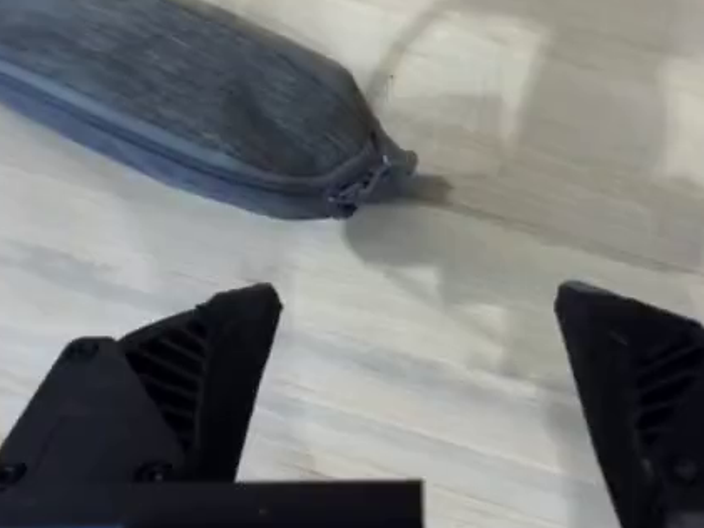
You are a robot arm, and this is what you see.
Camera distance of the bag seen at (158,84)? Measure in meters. approximately 0.259 m
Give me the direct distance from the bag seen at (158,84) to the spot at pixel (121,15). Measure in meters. approximately 0.040 m
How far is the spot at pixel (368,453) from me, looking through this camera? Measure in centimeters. approximately 39.7 cm
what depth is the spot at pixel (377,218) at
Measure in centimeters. approximately 34.1 cm
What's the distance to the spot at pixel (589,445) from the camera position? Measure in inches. approximately 14.3 in
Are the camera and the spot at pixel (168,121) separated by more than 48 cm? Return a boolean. false
